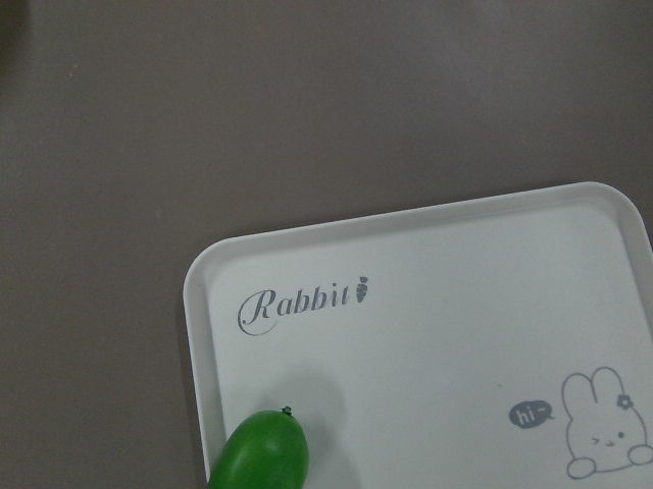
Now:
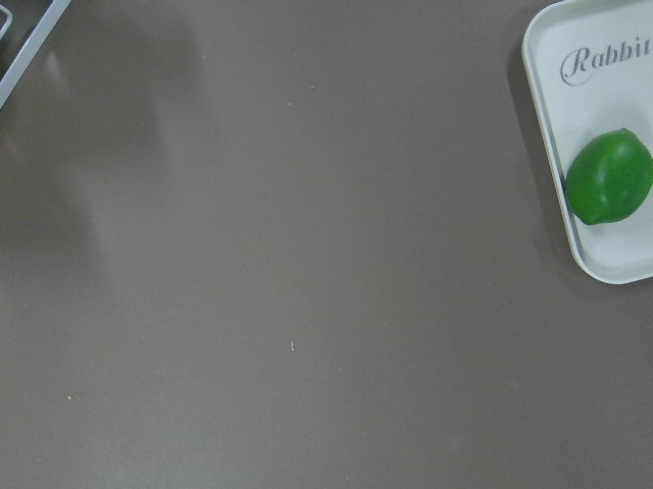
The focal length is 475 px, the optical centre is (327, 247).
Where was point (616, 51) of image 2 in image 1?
[308, 297]
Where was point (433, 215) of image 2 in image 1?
out of view
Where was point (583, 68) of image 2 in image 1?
[265, 315]
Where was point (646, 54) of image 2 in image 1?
[343, 303]
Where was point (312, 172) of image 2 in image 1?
out of view
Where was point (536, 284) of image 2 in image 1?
out of view
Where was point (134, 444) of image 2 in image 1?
out of view
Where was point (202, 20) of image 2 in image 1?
out of view
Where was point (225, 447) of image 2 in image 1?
out of view
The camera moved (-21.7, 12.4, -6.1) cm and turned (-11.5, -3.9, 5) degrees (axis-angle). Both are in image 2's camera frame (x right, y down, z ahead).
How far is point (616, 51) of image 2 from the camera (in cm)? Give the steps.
In image 1: (308, 297)
Lens distortion: small
With the camera's turn undone = (308, 297) rotated by (11.5, 3.9, -5) degrees = (341, 201)
Disparity in x = 341 − 616 = -275 px
Pixels from centre = 341 − 327 = 14 px
Depth = (focal length × move right − pixels from centre × move ahead) / disparity = (475 × (-21.7) − 14 × (-6.1)) / (-275) = (-10307.5 − (-85.4)) / (-275) = -10222.1 / (-275) = 37.2 cm
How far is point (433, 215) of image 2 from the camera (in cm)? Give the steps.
In image 1: out of view, so can't triangulate
Depth by eye ≈ 37.5 cm
